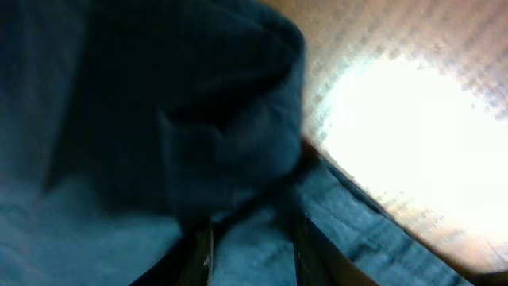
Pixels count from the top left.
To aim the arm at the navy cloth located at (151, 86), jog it 3.0 cm to the left and 5.4 cm up.
